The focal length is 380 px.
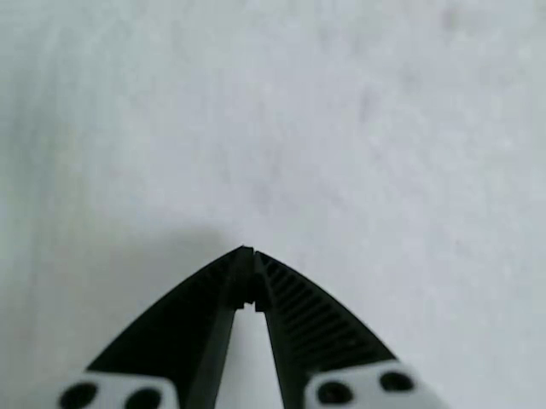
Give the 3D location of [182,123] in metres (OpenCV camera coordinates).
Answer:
(-0.035, -0.031, 0.148)

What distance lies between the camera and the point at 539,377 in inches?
4.95

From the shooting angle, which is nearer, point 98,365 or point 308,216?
point 98,365

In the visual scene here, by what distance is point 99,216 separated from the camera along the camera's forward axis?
0.145 m

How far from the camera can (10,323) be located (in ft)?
0.461

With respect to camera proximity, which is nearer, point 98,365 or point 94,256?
point 98,365

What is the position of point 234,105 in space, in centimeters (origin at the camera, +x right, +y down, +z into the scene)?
(-1.5, -3.8, 14.7)

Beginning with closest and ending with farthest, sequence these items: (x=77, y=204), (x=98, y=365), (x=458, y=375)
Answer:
(x=98, y=365) → (x=458, y=375) → (x=77, y=204)

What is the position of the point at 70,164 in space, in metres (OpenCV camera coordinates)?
(-0.078, -0.015, 0.148)

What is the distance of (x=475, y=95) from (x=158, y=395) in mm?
140

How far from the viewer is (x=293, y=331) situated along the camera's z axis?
0.307 ft

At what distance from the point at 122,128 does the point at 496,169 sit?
0.455 feet

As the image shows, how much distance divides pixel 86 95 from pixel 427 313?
15.0cm

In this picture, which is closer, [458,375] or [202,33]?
[458,375]

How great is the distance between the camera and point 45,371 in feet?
0.453

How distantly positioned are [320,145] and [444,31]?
2.55 inches

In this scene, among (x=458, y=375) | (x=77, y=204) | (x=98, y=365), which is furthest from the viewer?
(x=77, y=204)

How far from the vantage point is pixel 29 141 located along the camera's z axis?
0.493 feet

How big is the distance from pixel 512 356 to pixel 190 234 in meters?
0.117

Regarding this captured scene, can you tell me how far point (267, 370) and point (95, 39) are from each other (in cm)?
14.3

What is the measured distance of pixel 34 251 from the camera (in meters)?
0.144

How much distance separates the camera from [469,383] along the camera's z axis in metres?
0.126

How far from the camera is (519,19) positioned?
5.71 inches
